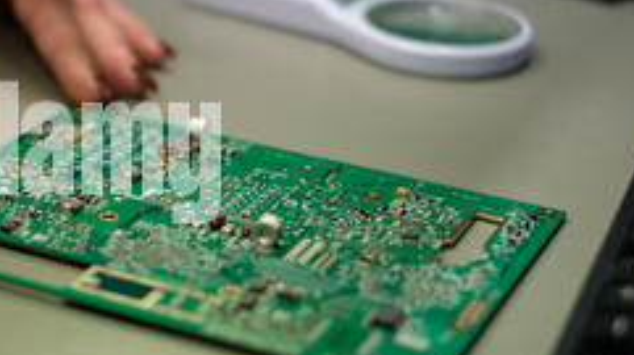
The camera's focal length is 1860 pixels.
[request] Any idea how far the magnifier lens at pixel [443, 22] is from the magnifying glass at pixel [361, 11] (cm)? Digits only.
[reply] 2.8
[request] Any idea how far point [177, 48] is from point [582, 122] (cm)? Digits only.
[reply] 14.1
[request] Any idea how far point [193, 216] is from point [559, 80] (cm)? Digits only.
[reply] 16.3
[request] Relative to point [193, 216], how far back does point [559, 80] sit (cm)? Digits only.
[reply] 9.2
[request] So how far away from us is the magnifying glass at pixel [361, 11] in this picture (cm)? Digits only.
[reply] 65.0
